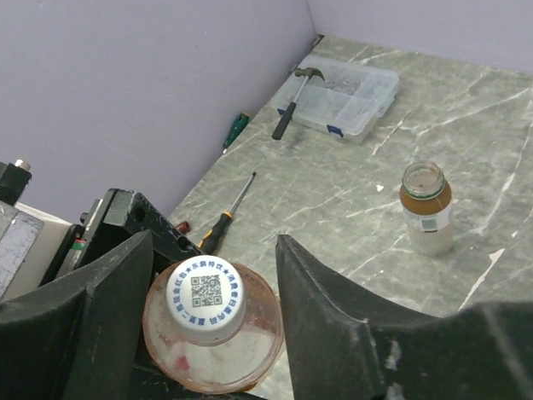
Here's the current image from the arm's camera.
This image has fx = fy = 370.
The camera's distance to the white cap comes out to 13 centimetres.
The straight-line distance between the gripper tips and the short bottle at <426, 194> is 32 centimetres.
